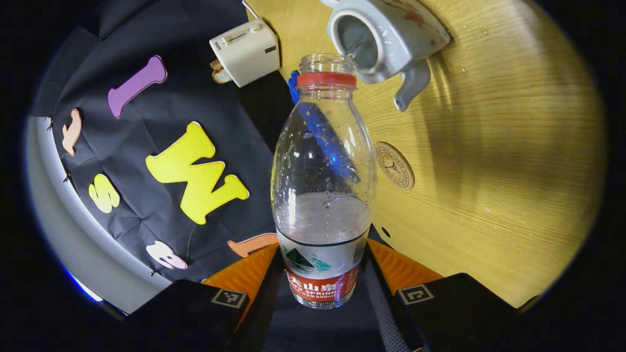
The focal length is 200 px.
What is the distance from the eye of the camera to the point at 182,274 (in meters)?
0.755

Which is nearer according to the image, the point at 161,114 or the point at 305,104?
the point at 305,104

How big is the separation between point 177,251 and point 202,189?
17.60 inches

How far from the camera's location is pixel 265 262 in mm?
109

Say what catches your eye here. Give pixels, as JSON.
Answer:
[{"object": "clear water bottle", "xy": [322, 183]}, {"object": "pale grey teapot", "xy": [389, 36]}, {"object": "round coaster", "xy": [394, 165]}]

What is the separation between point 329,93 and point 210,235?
83.3 cm

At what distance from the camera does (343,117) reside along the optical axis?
89 millimetres

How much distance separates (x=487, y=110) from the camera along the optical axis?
97mm

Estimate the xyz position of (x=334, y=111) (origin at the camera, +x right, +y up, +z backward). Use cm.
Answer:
(1.0, 3.5, -8.8)

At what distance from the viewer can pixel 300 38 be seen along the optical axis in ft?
0.988

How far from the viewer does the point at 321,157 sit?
88 mm

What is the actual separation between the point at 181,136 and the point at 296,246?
0.695m

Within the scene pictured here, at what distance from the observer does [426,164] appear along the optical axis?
226 millimetres

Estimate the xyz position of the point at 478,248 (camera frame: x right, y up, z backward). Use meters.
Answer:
(0.246, -0.133, -0.195)

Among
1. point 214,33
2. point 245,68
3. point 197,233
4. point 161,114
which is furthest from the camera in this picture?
point 197,233

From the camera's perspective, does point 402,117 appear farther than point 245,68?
No

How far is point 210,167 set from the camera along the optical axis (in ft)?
2.073

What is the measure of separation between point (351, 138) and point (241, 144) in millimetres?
598
